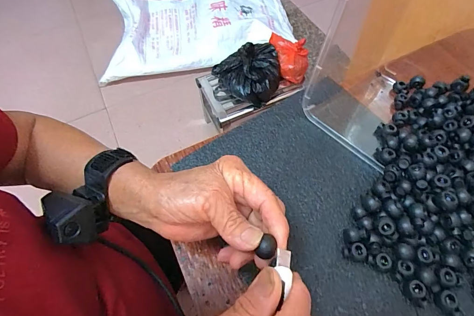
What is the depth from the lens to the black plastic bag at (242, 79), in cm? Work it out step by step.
Edge pixels: (221, 89), (276, 50)
Real size parallel to the image plane: about 19.0 cm
Apparent size = sqrt((276 - 221)^2 + (89 - 50)^2) = 67 px
Focal length: about 300 px
Depth = focal length * real size / apparent size = 300 * 19.0 / 67 = 85.1 cm
